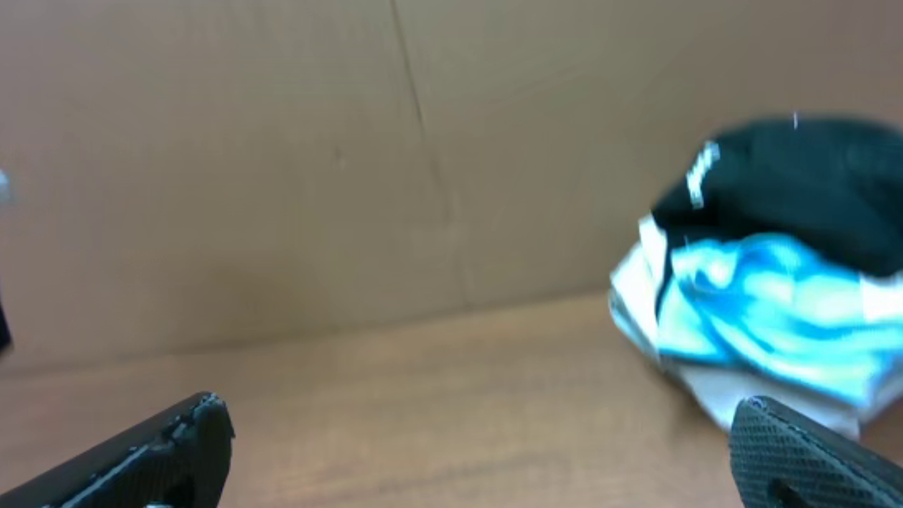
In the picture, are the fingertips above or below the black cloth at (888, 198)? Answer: below
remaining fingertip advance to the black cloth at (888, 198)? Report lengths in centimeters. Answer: 22.4 cm
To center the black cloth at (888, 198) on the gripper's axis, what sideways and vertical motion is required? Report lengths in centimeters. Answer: right by 24.2 cm, down by 4.4 cm
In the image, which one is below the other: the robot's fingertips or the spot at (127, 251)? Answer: the robot's fingertips
